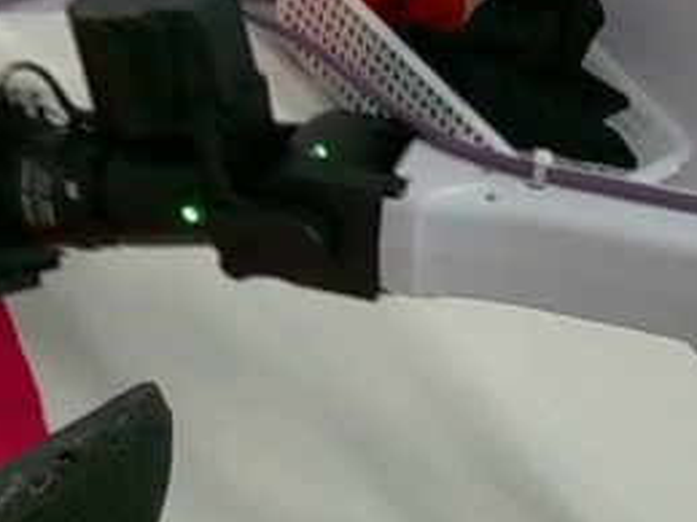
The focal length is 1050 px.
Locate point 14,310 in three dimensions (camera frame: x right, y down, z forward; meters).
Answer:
(-0.174, 0.026, 0.574)

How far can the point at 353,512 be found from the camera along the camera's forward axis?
593 mm

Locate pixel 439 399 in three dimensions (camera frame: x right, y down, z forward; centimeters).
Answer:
(6.1, 9.1, 68.5)

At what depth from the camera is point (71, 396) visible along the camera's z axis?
55.9cm

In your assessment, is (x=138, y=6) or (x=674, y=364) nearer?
(x=138, y=6)

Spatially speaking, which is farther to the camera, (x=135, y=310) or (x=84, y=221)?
(x=135, y=310)

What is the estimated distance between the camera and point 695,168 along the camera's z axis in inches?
35.87

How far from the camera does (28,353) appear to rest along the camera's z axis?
1.852 ft

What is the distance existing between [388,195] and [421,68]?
0.342 metres

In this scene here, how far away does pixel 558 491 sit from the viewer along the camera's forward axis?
26.80 inches

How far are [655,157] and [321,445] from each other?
1.444 ft

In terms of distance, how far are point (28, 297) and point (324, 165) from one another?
22.5 cm

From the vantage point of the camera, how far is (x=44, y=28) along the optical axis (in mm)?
747

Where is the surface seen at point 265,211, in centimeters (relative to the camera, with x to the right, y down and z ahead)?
(-3.3, -2.0, 43.8)

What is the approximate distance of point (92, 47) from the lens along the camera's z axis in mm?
433

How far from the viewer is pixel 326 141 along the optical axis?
461 millimetres

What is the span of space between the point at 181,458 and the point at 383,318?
0.194 m

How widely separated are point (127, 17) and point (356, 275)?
0.136 meters

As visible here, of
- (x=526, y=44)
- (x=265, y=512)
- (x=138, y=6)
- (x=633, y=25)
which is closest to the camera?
(x=138, y=6)

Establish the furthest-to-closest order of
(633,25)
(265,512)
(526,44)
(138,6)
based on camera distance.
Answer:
(633,25) → (526,44) → (265,512) → (138,6)

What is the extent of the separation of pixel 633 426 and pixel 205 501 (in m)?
0.351

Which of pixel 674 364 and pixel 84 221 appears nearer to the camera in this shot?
pixel 84 221

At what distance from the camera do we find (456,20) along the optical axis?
2.757 ft
